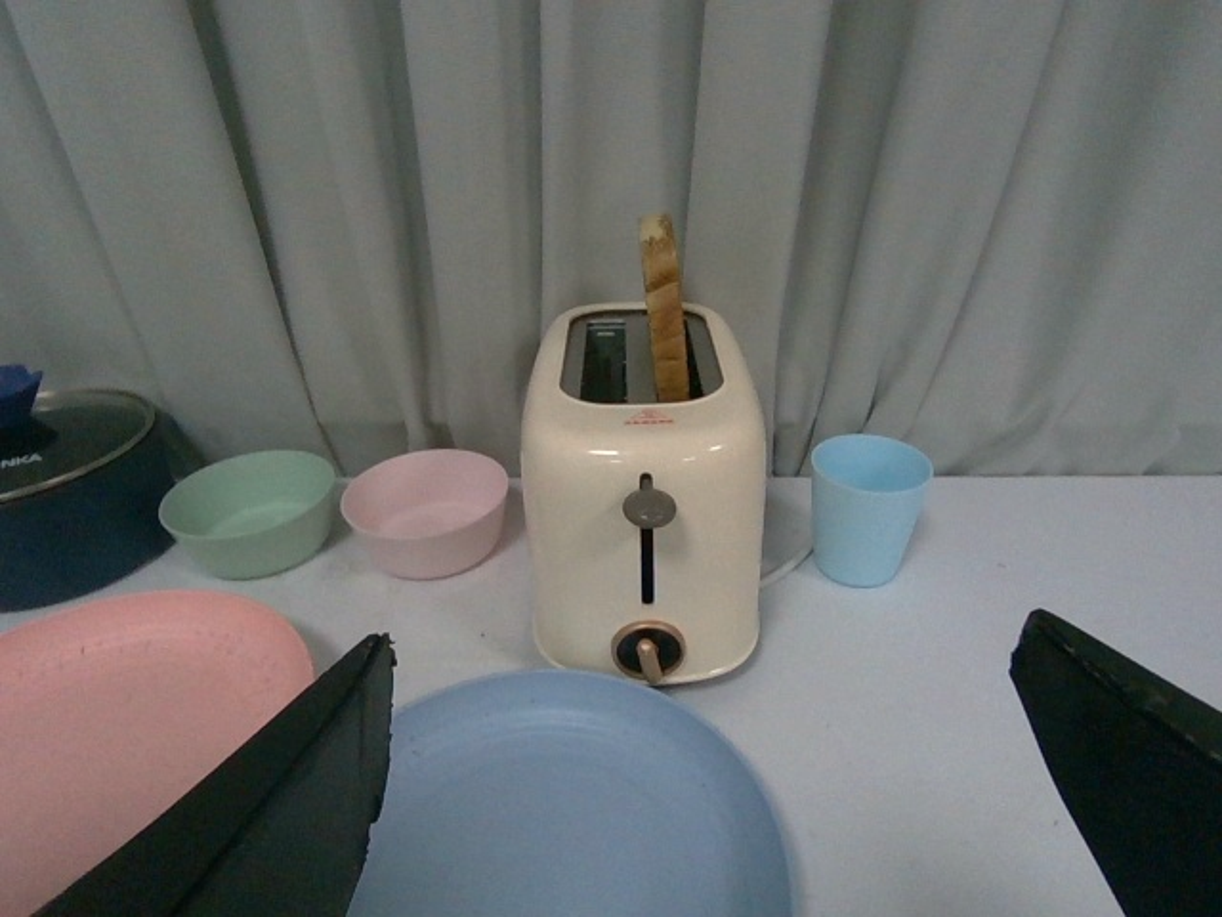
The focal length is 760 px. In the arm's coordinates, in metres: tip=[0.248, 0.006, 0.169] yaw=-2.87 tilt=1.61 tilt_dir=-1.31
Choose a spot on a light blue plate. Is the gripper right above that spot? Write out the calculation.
Light blue plate: pixel (556, 805)
Going straight down, the gripper lands: below the picture
Offset right in the picture ≈ -0.042 m
Offset up in the picture ≈ 0.170 m
Picture right, in the arm's axes = (cos(yaw), sin(yaw)) = (cos(-2.87), sin(-2.87)) = (-0.963, -0.268)
Picture up, in the arm's axes = (-sin(yaw), cos(yaw)) = (0.268, -0.963)
Move = offset right × picture right + offset up × picture up = -0.042 × (-0.963, -0.268) + 0.170 × (0.268, -0.963) = (0.086, -0.152) m
New position = tip + move = (0.248, 0.006) + (0.086, -0.152) = (0.334, -0.146) m
Distance to move = √(0.086² + (-0.152)²) = 0.175 m
Lined up (within 0.02 m)? 0.175 ≥ 0.02, so no
